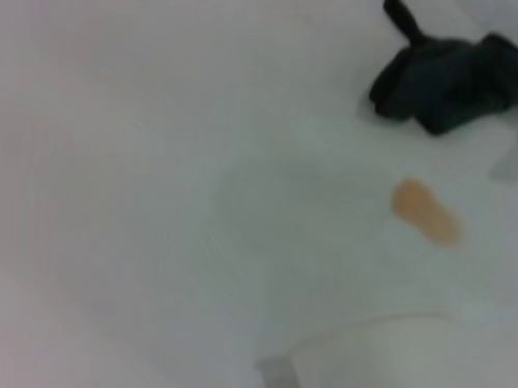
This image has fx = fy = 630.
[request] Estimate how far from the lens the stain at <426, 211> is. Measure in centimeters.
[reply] 37cm.
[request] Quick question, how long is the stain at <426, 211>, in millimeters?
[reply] 48mm.
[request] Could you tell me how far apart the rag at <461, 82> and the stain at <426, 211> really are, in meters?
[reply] 0.09m.
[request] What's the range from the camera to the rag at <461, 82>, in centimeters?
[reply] 40cm.
